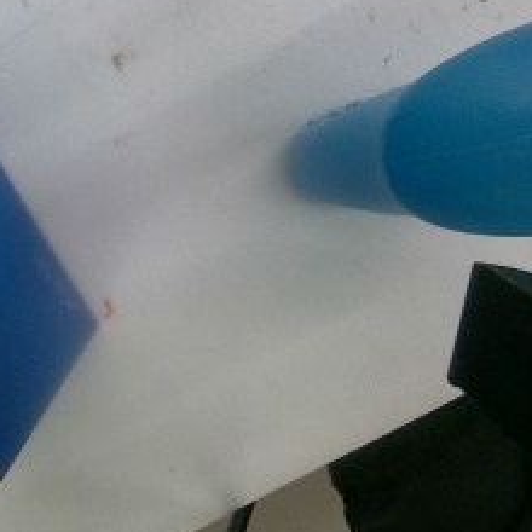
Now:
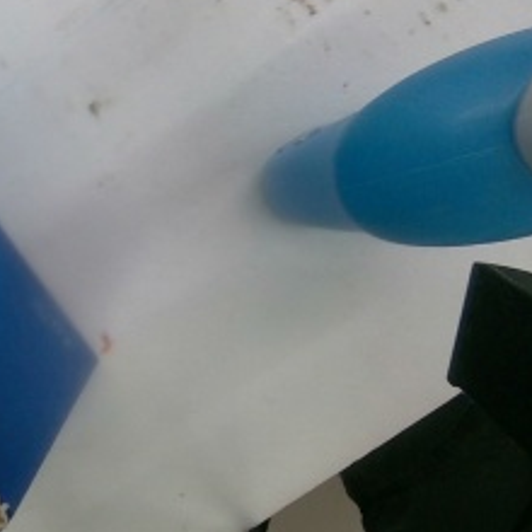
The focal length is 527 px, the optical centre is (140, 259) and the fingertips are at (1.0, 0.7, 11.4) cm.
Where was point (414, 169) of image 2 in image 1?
[478, 146]
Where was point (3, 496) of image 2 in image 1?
out of view
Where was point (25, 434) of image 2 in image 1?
[19, 393]
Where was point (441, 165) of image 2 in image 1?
[511, 144]
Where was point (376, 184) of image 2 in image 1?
[430, 161]
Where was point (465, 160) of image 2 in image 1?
out of view
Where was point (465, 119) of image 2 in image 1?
out of view
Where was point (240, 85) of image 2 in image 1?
[275, 50]
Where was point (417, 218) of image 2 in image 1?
[473, 201]
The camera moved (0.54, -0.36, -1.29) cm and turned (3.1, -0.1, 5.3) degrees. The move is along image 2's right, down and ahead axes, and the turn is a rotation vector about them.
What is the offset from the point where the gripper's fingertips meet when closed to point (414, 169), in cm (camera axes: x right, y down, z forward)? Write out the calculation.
Same point in image 1: (478, 146)
Lens distortion: small
Corrected for the turn = (478, 146) rotated by (-3.1, 0.1, -5.3) degrees = (465, 145)
Disparity in x = 465 - 414 = 51 px
Pixels from centre = 465 - 140 = 325 px
Depth = (focal length * move right - pixels from centre * move ahead) / disparity = (527 * 0.54 - 325 * (-1.29)) / 51 = (284.58 - (-419.25)) / 51 = 703.83 / 51 = 13.8 cm
Right of the camera = (x - centre x) * depth / focal length = (414 - 140) * 13.8 / 527 = 7.2 cm
Down from the camera = (y - centre y) * depth / focal length = (169 - 259) * 13.8 / 527 = -2.4 cm
From the fingertips = (right, down, depth) - fingertips = (7.2, -2.4, 13.8) - (1.0, 0.7, 11.4) = (6.2, -3.1, 2.4) cm
Between the fingers? no
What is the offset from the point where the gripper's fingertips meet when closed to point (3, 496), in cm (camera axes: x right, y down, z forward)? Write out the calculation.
Same point in image 1: out of view, so can't triangulate
Estimated depth: about 15.4 cm
Right of the camera = (x - centre x) * depth / focal length = (3 - 140) * 15.4 / 527 = -4.0 cm
Down from the camera = (y - centre y) * depth / focal length = (496 - 259) * 15.4 / 527 = 6.9 cm
From the fingertips = (right, down, depth) - fingertips = (-4.0, 6.9, 15.4) - (1.0, 0.7, 11.4) = (-5.0, 6.2, 4.0) cm
Between the fingers? no
